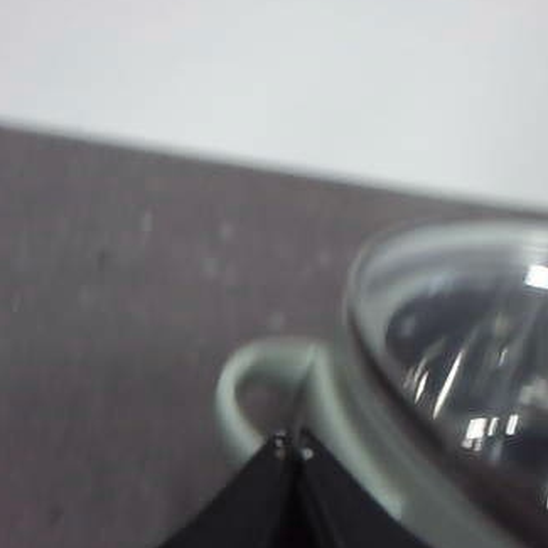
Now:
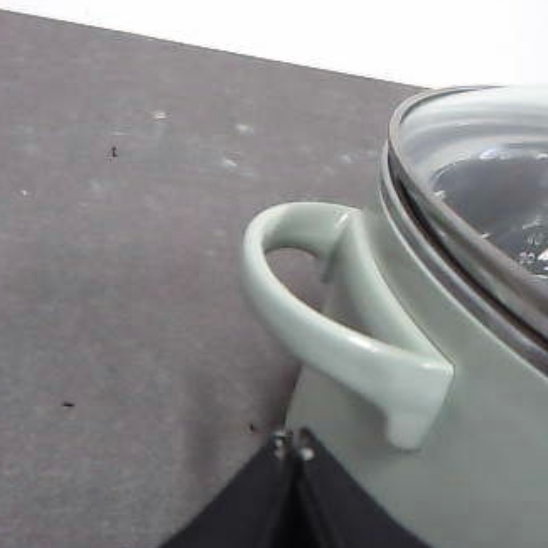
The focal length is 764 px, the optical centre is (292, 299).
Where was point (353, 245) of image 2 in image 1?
[317, 382]
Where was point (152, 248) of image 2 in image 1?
[137, 356]
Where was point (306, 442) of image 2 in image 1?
on the gripper
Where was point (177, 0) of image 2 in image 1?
[162, 112]
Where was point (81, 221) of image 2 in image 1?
[70, 331]
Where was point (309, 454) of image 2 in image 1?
on the gripper
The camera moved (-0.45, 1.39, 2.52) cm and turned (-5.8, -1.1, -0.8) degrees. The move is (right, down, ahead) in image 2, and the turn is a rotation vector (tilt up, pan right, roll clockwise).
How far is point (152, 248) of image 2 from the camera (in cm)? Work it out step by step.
Match in image 1: (137, 356)
Lens distortion: small
With the camera's turn undone = (137, 356) rotated by (5.8, 1.1, 0.8) degrees = (152, 276)
Shift in y = 276 - 248 = 28 px
Pixels from centre = 276 - 299 = -23 px
Depth = (focal length · move down - pixels from centre · move ahead) / shift = (764 · 1.39 - (-23) · 2.52) / 28 = (1061.96 - (-57.96)) / 28 = 1119.92 / 28 = 40.0 cm
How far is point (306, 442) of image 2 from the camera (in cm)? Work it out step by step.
Match in image 1: it moves with the camera, so can't triangulate
Depth by eye ≈ 12.3 cm
